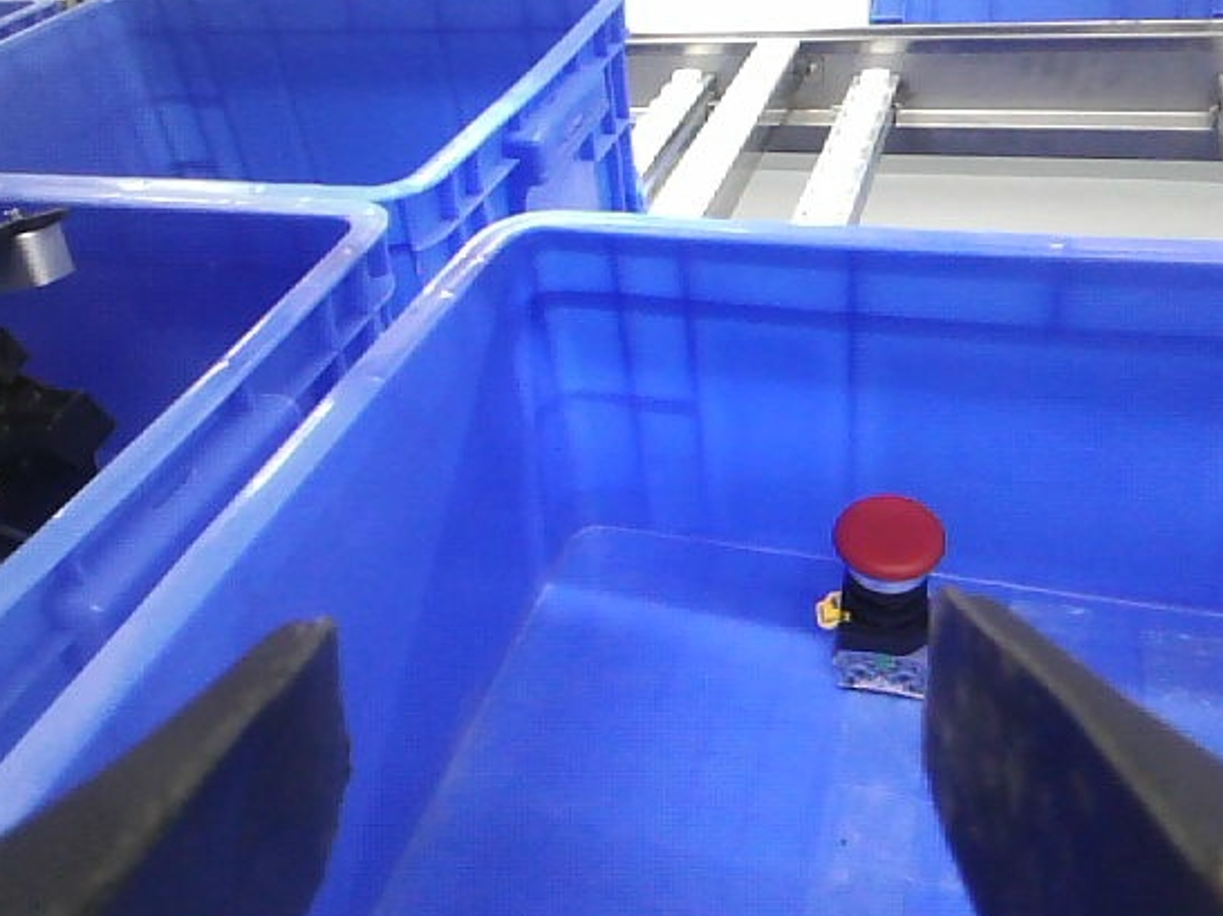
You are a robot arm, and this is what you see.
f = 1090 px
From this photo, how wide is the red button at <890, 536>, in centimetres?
3.6 cm wide.
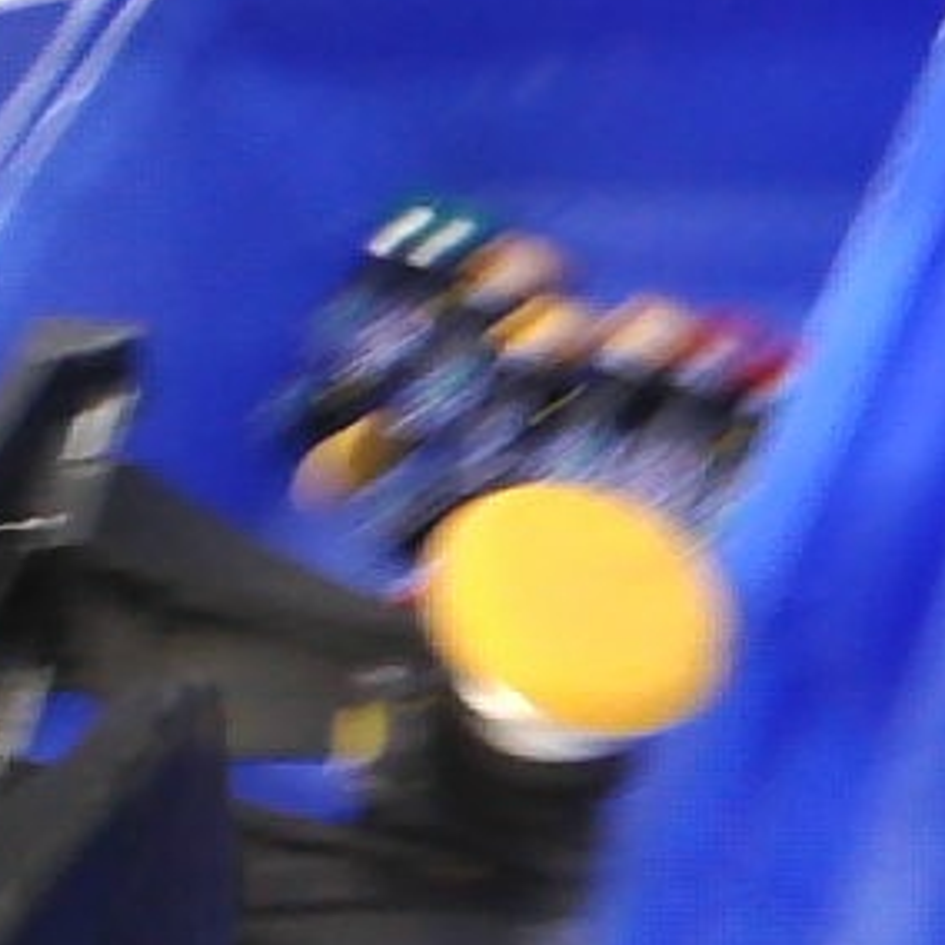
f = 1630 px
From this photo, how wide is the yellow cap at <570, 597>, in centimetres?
3.8 cm wide.
